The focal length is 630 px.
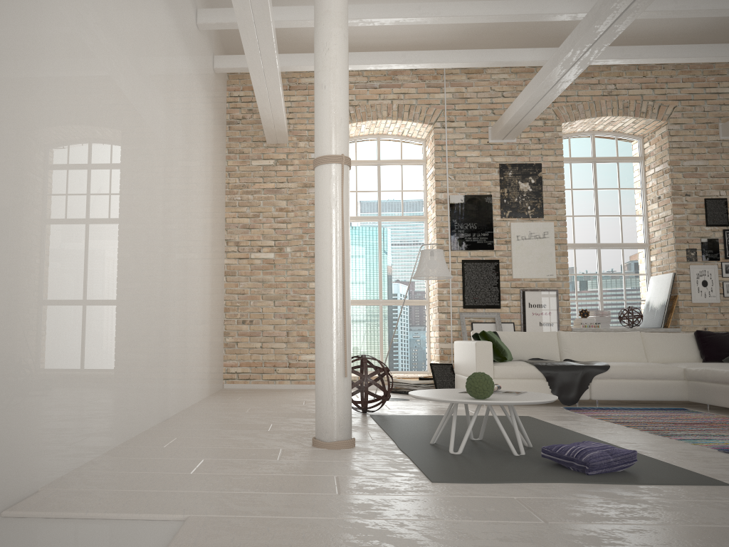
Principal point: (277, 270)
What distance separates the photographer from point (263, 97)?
7.43 m

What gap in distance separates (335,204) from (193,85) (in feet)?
10.6

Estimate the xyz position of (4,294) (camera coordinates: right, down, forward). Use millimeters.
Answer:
(-1126, 100, 2624)

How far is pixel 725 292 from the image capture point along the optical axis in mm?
8576

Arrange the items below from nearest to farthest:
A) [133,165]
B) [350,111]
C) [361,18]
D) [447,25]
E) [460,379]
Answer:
[133,165] → [361,18] → [460,379] → [447,25] → [350,111]

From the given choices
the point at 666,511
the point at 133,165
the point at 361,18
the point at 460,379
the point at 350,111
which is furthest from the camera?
the point at 350,111

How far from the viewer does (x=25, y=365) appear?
2.81m

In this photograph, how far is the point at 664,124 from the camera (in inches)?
352

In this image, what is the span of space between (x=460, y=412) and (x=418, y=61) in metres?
4.37

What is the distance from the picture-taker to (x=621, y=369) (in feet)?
21.5

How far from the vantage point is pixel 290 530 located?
2.32 meters

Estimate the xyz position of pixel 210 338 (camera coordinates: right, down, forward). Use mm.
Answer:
(-818, 839, 7787)

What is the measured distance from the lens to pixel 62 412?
322 centimetres

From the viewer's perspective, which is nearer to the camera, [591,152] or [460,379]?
[460,379]

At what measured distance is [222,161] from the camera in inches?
349

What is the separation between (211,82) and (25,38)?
207 inches

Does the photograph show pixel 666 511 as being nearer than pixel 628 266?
Yes

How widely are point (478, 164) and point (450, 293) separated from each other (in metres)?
1.88

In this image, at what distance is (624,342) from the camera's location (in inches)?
288

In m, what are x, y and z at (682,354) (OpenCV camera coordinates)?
(4.60, 0.95, 7.20)

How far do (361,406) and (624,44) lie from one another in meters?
6.61

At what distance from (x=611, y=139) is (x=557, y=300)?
2.83 meters
